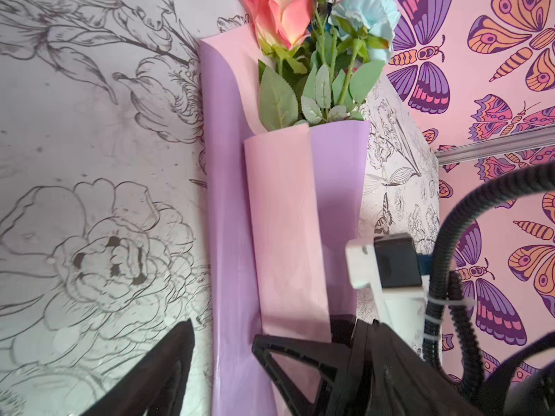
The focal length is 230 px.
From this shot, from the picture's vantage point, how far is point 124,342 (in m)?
0.153

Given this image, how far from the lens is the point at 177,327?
0.091 m

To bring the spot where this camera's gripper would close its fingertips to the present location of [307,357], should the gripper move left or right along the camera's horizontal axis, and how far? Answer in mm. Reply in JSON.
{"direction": "right", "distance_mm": 21}

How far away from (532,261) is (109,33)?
2.859 ft

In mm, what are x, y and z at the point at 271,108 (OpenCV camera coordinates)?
(-6, -94, 234)

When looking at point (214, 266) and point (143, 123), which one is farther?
point (214, 266)

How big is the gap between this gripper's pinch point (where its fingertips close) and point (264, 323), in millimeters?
128

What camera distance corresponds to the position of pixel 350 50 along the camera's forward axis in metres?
0.259

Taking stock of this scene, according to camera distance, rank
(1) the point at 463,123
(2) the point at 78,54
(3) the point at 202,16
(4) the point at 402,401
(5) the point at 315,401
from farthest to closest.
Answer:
(1) the point at 463,123 > (3) the point at 202,16 > (5) the point at 315,401 > (2) the point at 78,54 > (4) the point at 402,401

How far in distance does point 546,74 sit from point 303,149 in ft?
2.160

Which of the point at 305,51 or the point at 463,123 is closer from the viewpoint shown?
the point at 305,51

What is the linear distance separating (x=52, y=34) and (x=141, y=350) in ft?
0.633

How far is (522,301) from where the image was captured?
21.83 inches

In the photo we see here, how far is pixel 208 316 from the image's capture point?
0.628ft

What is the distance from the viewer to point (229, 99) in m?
0.210

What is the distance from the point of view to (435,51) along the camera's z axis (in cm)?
47.0

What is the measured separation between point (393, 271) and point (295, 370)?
0.105 metres

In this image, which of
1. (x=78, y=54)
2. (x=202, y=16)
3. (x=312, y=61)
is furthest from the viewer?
(x=312, y=61)

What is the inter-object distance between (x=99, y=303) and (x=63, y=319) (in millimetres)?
17

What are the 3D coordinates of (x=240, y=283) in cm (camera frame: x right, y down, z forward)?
(-3.3, 6.1, 20.6)

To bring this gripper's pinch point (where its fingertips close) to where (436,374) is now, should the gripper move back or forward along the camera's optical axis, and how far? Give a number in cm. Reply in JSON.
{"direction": "back", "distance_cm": 3.0}

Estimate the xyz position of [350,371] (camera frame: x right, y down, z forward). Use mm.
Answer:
(47, 97, 150)

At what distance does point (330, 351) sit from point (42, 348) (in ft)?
0.556

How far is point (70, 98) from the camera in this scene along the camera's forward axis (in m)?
0.144

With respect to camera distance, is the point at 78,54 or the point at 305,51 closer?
the point at 78,54

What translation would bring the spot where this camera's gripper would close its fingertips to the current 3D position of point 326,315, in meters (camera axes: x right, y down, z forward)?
(0.037, 0.028, 0.085)

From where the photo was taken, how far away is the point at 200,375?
0.184 meters
